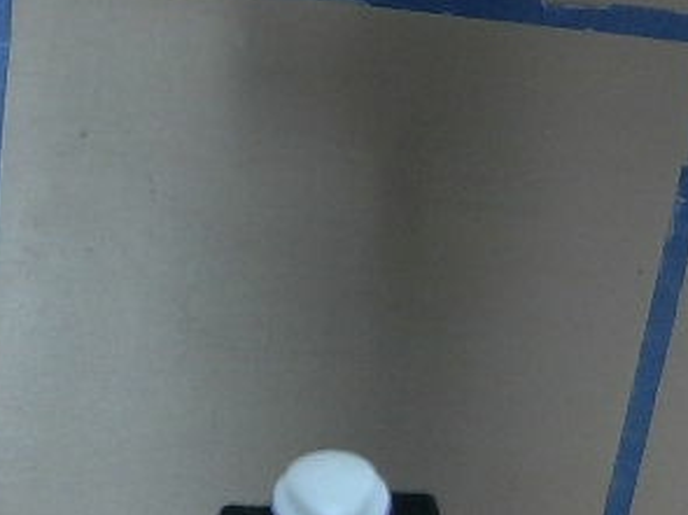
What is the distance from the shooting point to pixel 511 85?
0.366 meters

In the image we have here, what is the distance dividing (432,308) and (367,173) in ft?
0.182

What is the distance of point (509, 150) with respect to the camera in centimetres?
37.4

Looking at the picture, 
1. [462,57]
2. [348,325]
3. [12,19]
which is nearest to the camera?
[12,19]

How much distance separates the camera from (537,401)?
407mm

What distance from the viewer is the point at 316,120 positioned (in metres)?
0.361

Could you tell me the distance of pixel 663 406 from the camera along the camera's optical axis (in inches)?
16.33

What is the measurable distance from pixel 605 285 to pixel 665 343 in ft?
0.108

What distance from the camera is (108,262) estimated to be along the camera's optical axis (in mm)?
367

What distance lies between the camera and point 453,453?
40.9cm

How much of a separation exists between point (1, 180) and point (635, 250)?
0.221 metres

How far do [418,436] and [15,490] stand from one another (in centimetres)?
14.8

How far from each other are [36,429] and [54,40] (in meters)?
0.140

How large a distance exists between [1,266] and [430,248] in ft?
0.486

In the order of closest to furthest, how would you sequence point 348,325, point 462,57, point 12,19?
point 12,19, point 462,57, point 348,325

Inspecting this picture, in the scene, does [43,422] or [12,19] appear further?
[43,422]

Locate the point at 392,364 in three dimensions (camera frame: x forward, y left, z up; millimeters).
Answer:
(394, -17, -38)

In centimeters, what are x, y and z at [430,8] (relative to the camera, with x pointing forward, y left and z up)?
(35.4, -2.8, 8.2)

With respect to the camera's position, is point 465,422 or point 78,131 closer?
point 78,131

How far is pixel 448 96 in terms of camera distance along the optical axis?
365 mm

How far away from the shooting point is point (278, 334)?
384mm

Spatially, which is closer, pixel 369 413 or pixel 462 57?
pixel 462 57

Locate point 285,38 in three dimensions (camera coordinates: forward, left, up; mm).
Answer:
(350, 19, 72)
